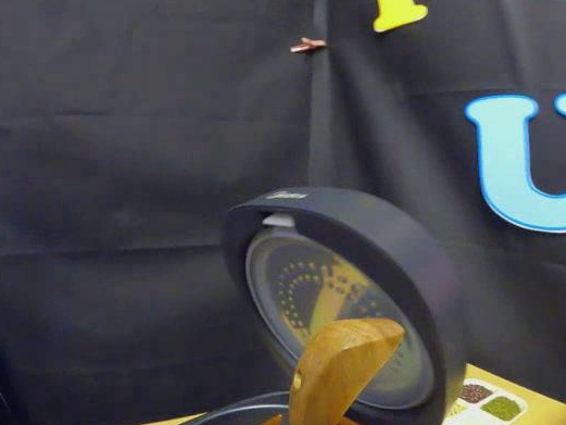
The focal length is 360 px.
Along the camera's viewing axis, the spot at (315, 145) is 113.3 cm out.
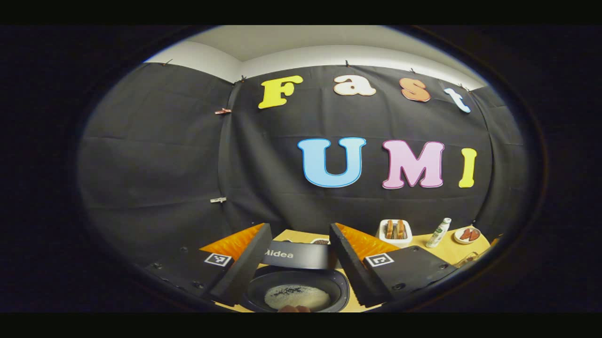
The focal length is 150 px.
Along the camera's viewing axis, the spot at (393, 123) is 65.2 cm out.
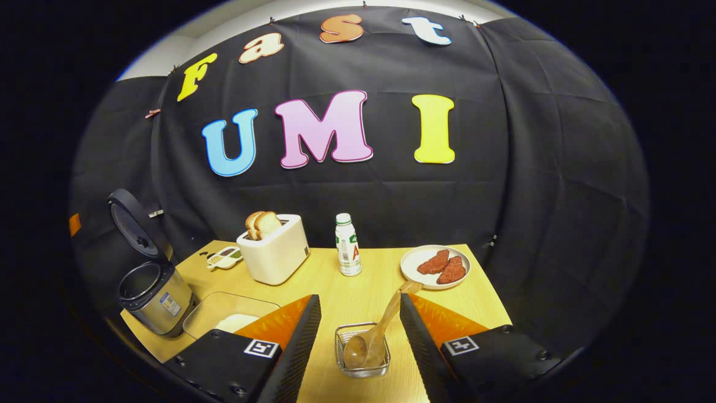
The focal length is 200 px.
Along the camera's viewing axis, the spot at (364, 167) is 71.7 cm out.
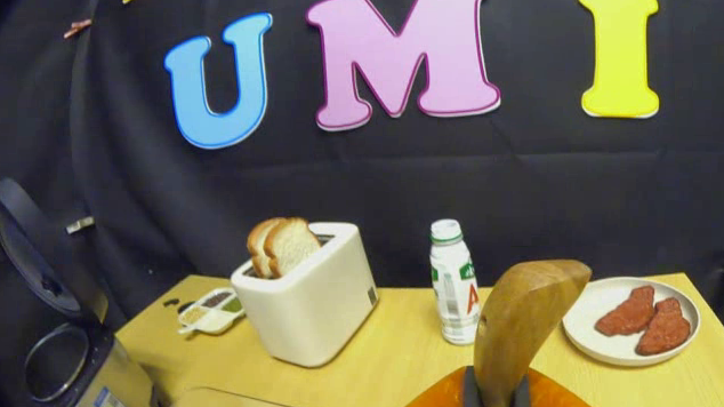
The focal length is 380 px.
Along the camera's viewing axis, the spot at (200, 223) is 87.7 cm out.
